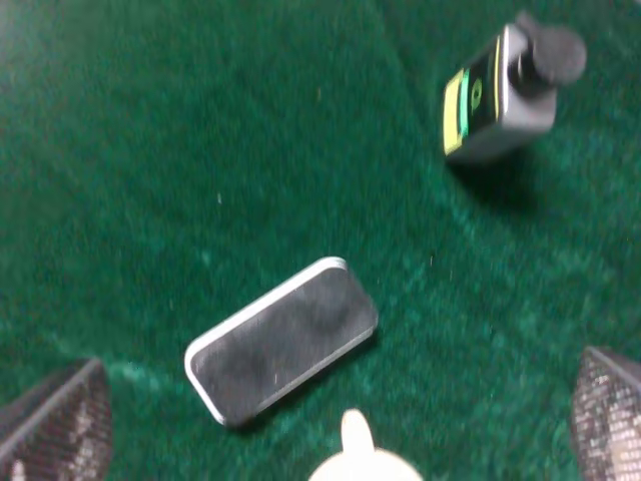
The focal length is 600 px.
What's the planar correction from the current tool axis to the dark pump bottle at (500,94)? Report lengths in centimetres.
10.8 cm to the right / 1.6 cm up
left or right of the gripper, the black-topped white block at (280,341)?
left
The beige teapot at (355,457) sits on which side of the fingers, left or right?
right
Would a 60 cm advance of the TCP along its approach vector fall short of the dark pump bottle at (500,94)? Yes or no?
no
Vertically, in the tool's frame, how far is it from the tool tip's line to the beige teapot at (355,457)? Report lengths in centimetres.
19.3 cm down
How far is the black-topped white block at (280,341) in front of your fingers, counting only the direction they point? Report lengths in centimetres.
24.3 cm
